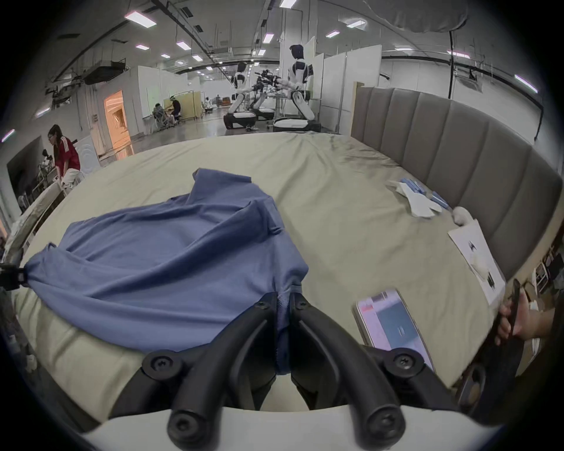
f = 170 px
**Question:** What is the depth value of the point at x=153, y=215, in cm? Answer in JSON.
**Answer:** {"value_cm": 24.7}

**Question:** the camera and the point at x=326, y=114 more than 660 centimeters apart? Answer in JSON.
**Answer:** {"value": false}

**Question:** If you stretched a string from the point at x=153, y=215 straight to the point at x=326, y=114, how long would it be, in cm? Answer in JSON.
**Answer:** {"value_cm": 402.8}

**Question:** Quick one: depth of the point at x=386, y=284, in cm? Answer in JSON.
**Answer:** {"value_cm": 19.5}

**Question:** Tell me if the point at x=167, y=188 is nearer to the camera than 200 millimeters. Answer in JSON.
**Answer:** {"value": false}

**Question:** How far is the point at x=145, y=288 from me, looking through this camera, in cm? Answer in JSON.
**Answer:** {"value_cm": 14.7}

